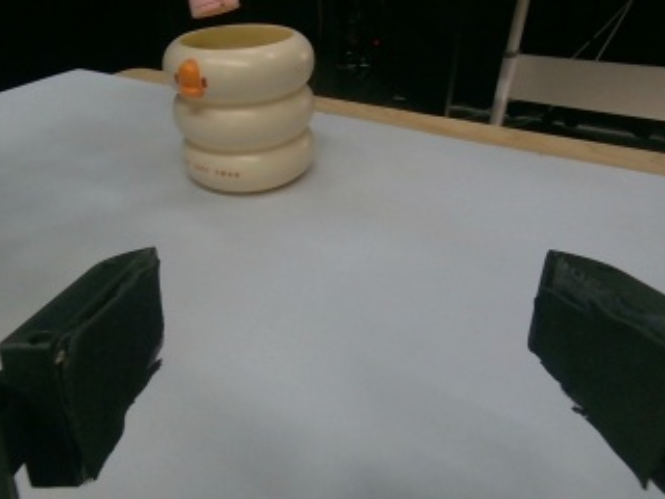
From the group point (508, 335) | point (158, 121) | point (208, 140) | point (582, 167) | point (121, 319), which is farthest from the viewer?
point (158, 121)

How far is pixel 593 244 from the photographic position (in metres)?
0.28

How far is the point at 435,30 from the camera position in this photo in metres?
1.66

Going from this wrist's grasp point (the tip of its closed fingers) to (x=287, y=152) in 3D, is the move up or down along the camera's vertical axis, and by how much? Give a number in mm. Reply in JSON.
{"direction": "up", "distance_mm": 75}

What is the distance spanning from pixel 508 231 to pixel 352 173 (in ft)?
0.40

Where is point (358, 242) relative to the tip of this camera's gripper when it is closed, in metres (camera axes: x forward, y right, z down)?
(0.169, 0.015, -0.011)

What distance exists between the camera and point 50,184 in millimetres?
341

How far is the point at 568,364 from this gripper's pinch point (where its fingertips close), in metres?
0.05

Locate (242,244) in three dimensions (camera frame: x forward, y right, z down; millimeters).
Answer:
(278, -56, -3)

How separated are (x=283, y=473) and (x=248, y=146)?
0.21 metres

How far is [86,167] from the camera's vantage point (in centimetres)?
36.3

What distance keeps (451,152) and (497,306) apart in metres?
0.18

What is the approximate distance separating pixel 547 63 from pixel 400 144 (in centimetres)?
137.3

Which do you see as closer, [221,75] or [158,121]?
[221,75]

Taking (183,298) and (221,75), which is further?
(221,75)

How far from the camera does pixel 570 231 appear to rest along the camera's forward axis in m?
0.29

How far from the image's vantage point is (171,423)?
0.18m

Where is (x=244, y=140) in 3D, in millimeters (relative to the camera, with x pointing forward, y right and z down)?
(295, -59, -72)

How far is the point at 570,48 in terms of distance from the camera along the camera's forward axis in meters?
1.68

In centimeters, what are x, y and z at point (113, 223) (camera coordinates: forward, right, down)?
(29.7, -14.9, -1.8)

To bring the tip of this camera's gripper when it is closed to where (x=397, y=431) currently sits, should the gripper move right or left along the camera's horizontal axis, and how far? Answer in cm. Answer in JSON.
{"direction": "right", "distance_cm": 2.5}

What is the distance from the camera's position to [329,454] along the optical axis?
0.566 ft

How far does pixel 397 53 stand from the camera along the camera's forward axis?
6.473 ft

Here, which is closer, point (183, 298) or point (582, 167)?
point (183, 298)

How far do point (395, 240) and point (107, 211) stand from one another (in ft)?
0.66

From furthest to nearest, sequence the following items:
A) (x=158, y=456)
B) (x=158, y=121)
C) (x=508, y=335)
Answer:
(x=158, y=121) > (x=508, y=335) > (x=158, y=456)

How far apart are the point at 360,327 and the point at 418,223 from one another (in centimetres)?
10.1
